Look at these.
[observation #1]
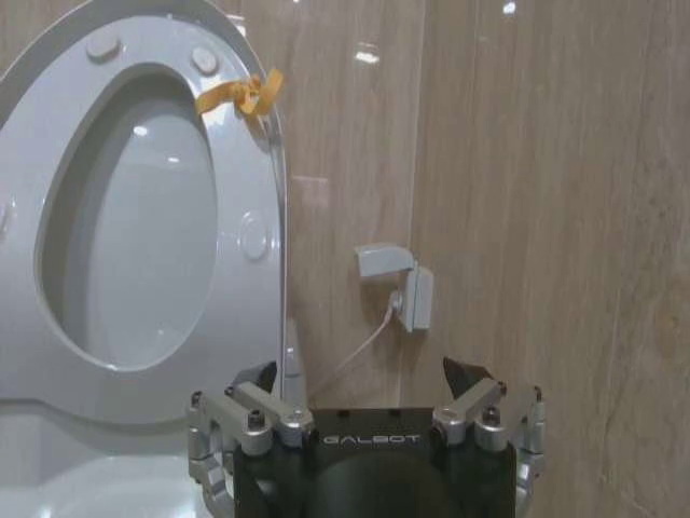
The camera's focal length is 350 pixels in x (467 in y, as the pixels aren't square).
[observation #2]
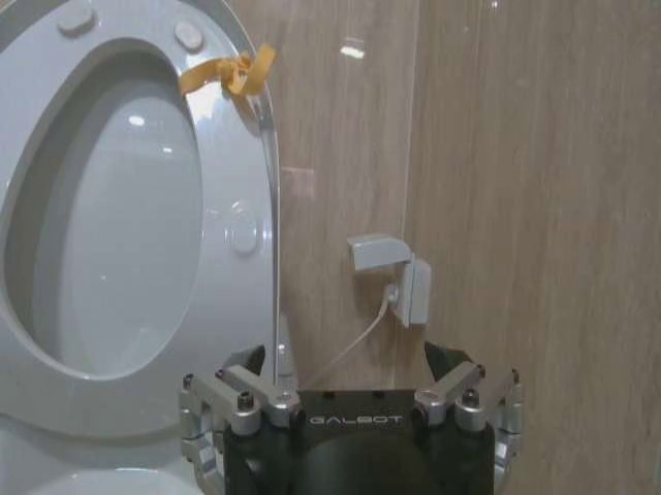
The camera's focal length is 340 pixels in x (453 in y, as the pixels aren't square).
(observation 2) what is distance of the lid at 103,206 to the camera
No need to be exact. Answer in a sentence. I'd say 41 centimetres.
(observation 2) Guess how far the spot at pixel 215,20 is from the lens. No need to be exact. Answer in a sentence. It's about 45 centimetres away.
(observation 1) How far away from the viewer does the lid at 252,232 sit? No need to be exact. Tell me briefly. About 43 centimetres.
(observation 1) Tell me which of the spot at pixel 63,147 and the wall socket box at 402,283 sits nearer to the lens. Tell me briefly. The spot at pixel 63,147, by the look of it.
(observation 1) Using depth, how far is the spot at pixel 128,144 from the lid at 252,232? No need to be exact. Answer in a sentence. My estimate is 22 centimetres.
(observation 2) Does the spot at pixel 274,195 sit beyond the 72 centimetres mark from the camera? No.
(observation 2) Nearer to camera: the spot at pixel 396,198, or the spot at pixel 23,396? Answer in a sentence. It looks like the spot at pixel 23,396 is nearer.
